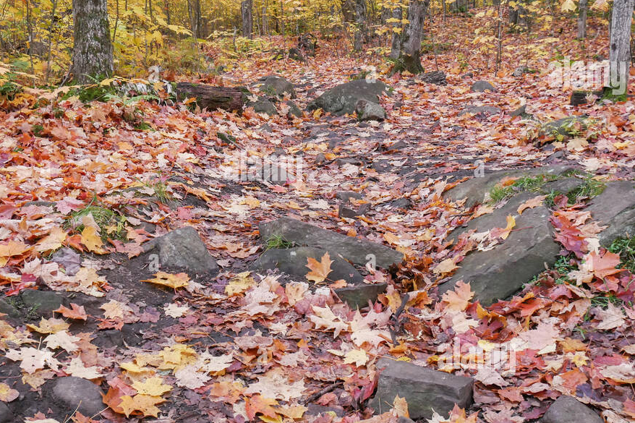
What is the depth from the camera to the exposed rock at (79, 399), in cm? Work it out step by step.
Opposite edges: (47, 389), (104, 405)
Physical span parallel to the image plane: about 30.5 cm
Span in pixels = sqrt((104 - 47)^2 + (405 - 389)^2) = 59 px
Focal length: about 510 px
Distance = focal length * physical span / span in pixels = 510 * 30.5 / 59 = 263.6 cm
